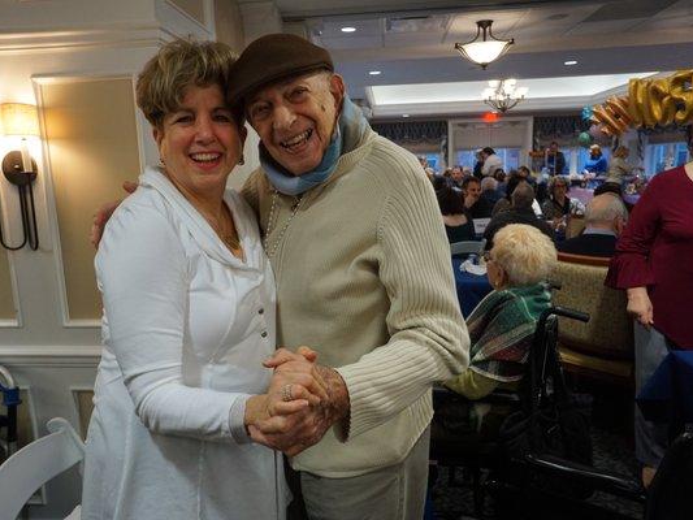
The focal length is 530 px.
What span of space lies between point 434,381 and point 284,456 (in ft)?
1.44

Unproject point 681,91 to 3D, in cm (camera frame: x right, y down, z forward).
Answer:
(342, -172, 546)

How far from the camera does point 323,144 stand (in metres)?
1.02

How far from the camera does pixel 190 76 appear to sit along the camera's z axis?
95 centimetres

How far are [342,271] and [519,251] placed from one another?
4.12 feet

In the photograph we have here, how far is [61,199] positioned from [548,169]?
13321 mm

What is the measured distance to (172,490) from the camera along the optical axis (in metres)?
0.97

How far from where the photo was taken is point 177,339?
33.7 inches

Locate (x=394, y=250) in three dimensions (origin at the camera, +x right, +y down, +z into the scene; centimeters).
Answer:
(9, -2, 95)

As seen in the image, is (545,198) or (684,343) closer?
(684,343)

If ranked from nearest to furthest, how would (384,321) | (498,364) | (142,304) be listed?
(142,304)
(384,321)
(498,364)

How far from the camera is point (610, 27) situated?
5.62 m

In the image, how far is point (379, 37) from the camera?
5.55 metres

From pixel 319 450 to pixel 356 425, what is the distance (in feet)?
0.80

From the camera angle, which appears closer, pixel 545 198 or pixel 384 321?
pixel 384 321

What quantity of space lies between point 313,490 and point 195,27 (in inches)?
87.0

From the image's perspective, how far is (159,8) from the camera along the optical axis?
6.63ft

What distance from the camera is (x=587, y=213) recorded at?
3416 mm

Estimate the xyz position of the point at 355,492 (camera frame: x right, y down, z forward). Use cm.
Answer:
(2, 47, 107)

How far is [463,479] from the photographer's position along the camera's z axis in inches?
100

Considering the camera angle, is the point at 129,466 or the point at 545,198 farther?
the point at 545,198

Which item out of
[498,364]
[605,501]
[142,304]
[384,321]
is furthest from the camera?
[605,501]

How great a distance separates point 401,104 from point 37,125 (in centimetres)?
1282
